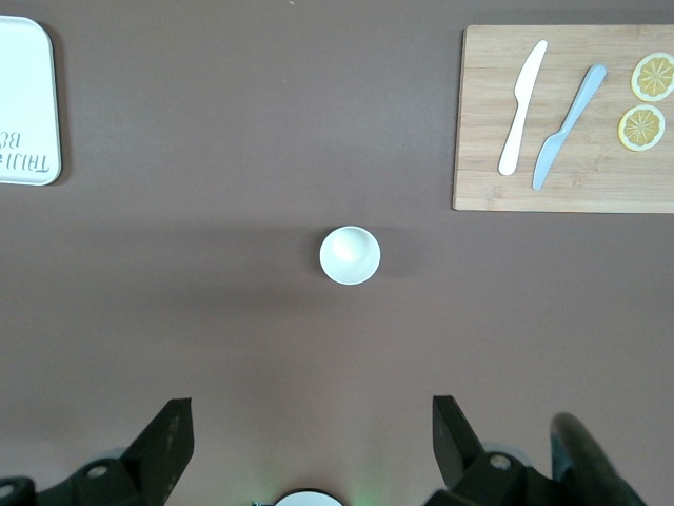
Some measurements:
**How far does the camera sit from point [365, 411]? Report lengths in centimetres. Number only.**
65.2

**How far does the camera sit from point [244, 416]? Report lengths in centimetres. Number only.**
65.9

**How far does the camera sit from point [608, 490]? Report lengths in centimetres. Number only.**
9.0

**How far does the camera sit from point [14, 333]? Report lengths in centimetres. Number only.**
64.1

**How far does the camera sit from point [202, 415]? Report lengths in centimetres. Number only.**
66.0

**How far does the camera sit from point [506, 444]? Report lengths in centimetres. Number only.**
65.8

